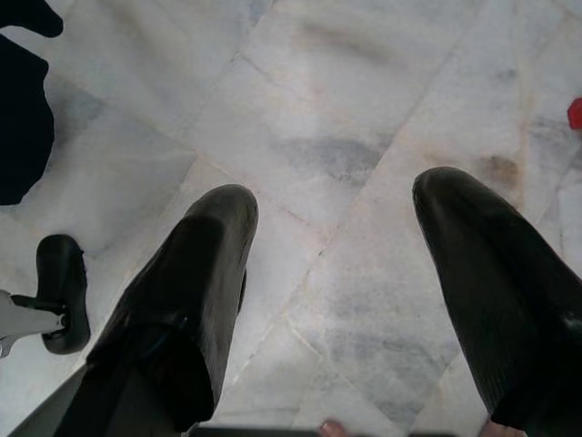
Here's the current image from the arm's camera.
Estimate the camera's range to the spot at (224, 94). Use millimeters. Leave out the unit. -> 650
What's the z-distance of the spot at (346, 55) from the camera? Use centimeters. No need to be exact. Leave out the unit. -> 67
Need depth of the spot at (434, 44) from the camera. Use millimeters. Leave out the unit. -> 689
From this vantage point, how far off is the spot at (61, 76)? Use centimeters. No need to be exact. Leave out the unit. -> 62
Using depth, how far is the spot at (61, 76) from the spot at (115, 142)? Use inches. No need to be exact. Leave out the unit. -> 6
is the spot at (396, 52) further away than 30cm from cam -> yes
